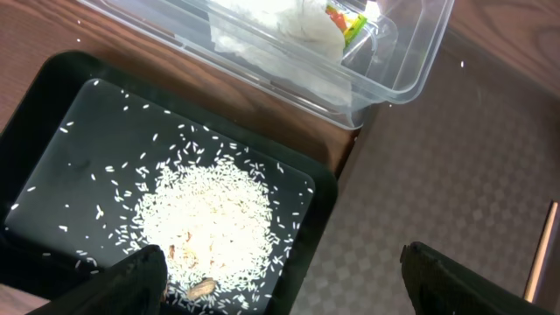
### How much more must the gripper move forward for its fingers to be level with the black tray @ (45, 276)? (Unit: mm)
102

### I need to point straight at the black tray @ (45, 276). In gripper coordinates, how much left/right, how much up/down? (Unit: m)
0.203 left; 0.126 down

